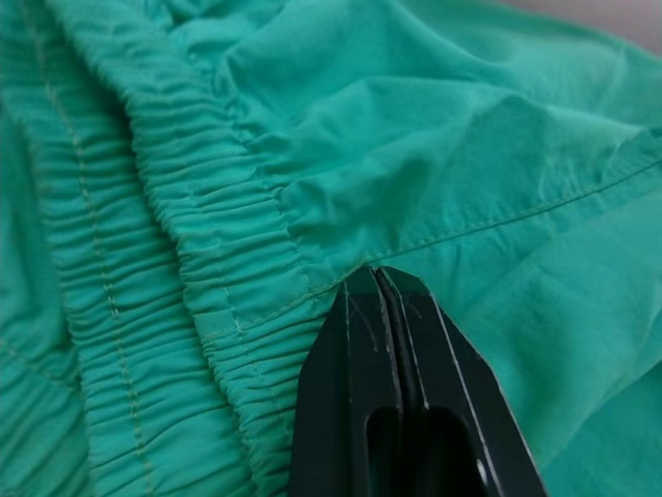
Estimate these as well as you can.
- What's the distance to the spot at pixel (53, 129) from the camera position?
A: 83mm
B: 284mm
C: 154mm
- A: 83mm
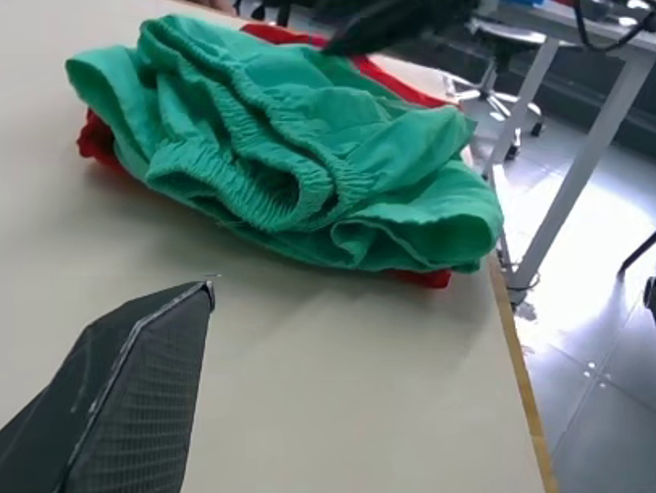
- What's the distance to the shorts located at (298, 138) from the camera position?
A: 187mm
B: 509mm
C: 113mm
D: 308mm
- D: 308mm
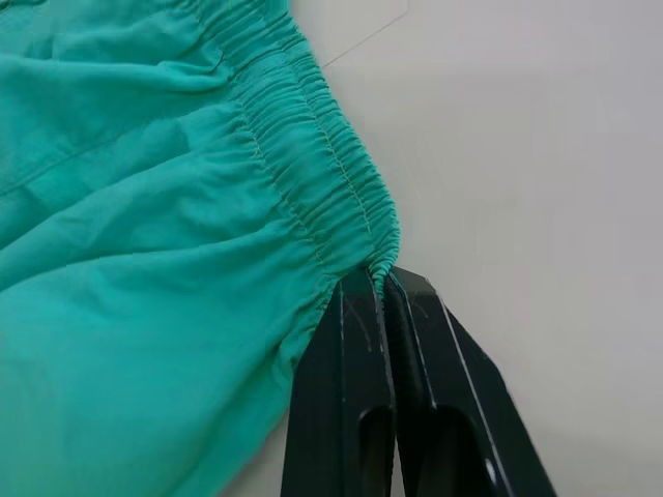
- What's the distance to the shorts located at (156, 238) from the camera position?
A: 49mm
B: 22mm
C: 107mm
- C: 107mm
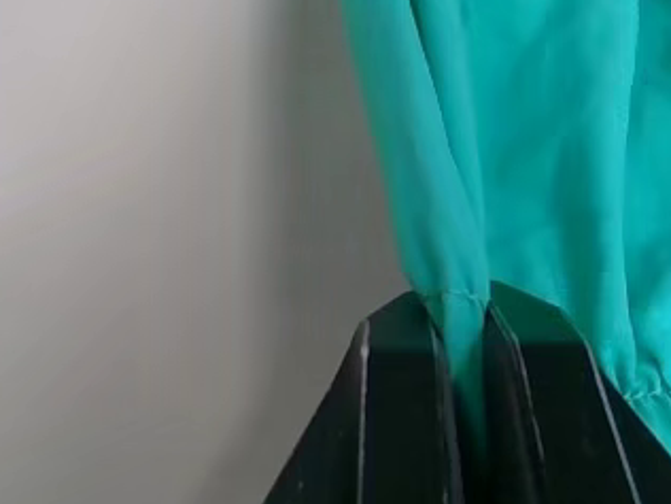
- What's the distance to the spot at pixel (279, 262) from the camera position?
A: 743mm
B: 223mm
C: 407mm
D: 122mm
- D: 122mm
